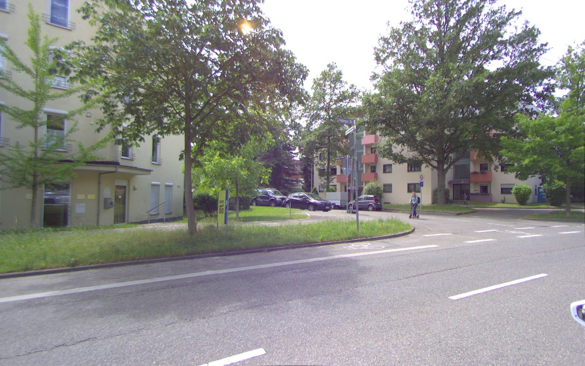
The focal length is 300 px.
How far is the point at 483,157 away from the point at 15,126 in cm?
3798

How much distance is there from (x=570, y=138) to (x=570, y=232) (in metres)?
9.84

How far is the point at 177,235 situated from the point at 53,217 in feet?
47.5

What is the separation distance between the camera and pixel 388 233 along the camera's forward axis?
35.7ft

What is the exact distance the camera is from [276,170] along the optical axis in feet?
180

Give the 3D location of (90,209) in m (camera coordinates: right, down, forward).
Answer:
(-10.36, 1.17, 15.18)

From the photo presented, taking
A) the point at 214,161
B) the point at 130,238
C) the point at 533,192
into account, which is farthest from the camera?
the point at 533,192

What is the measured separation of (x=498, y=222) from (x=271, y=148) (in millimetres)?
37480

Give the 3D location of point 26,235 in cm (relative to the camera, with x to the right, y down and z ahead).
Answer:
(-658, 120, 736)

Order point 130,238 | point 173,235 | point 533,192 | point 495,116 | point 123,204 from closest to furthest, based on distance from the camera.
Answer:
point 130,238 < point 173,235 < point 123,204 < point 495,116 < point 533,192

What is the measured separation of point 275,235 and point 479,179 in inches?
1571

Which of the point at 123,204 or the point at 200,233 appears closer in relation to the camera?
the point at 200,233

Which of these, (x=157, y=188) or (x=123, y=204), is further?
(x=157, y=188)

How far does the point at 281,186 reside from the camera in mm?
52499

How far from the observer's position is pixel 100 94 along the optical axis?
24.7 feet

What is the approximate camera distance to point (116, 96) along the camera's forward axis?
7.36 metres

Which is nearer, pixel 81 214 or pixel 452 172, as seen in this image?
pixel 81 214

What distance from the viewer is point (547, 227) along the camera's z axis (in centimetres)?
1347

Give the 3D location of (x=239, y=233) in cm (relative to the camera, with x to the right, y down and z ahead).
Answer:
(-167, 139, 909)

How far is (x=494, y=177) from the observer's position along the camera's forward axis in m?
38.3

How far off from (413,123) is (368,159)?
1595cm

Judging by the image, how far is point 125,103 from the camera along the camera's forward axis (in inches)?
287

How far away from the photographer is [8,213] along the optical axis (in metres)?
13.3
